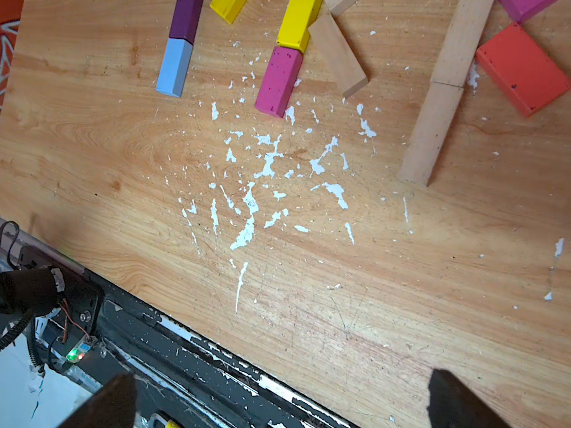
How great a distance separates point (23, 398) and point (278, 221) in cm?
49.7

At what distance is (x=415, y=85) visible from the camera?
27.3cm

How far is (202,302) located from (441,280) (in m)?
0.24

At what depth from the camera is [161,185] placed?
391mm

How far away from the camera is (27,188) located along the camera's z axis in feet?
1.69

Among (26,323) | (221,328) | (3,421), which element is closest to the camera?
(221,328)

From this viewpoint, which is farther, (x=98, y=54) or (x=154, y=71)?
(x=98, y=54)

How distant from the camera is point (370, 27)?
0.29 m

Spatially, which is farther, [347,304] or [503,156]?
[347,304]

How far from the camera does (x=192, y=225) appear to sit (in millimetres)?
366

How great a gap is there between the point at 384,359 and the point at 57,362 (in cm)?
45.2

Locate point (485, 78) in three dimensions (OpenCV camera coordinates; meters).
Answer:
(0.159, -0.101, 0.251)

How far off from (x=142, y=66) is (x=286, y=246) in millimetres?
307

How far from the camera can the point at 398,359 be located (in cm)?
26.5

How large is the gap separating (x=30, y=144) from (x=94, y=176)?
17.9 cm

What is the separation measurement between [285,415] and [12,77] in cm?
68.8

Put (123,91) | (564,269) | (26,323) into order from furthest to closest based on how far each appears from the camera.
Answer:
(123,91), (26,323), (564,269)

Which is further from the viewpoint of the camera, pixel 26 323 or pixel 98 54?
pixel 98 54

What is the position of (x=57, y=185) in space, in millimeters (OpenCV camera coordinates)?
(-351, -41, 482)

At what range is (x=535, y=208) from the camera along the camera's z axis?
232mm

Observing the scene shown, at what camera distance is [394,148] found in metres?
0.28

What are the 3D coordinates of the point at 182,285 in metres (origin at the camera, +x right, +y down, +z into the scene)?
(-0.120, 0.077, 0.367)

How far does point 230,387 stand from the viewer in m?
0.33
